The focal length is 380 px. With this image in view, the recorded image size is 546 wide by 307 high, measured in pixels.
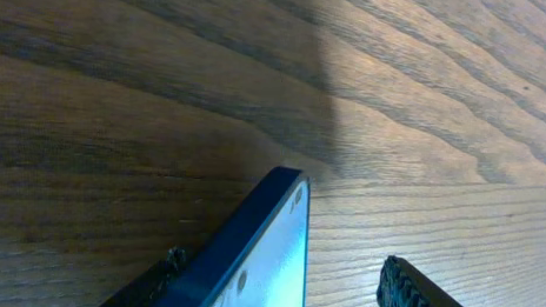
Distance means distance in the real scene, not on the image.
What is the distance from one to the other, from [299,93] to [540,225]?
0.20 metres

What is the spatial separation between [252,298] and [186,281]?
16mm

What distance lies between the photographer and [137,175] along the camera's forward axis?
0.09 m

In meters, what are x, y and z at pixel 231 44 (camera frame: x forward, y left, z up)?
(0.088, 0.010, 0.025)

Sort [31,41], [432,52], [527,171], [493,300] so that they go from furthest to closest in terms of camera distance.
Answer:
[493,300], [527,171], [432,52], [31,41]

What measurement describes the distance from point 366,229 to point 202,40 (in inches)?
3.41

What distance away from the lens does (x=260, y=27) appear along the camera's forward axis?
0.09m

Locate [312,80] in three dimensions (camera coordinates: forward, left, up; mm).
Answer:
(102, -11, 20)

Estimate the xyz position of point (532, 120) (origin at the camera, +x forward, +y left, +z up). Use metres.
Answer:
(0.174, -0.121, 0.015)

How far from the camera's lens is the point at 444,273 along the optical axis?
17.2cm

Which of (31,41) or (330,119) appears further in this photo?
(330,119)

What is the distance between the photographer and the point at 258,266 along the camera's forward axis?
73 mm

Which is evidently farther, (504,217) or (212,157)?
(504,217)

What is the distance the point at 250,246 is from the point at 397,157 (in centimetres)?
7.8

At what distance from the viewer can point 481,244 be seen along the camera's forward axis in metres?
0.18

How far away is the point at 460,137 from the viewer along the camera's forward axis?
0.481 feet

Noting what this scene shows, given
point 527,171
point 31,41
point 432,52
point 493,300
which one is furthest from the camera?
point 493,300

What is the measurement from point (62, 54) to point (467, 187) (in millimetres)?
155

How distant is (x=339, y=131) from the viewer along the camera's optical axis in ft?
0.37

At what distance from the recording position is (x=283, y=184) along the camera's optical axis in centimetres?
8.8

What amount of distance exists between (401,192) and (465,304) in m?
0.10

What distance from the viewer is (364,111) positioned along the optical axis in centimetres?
11.6

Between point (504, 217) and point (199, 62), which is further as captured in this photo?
point (504, 217)
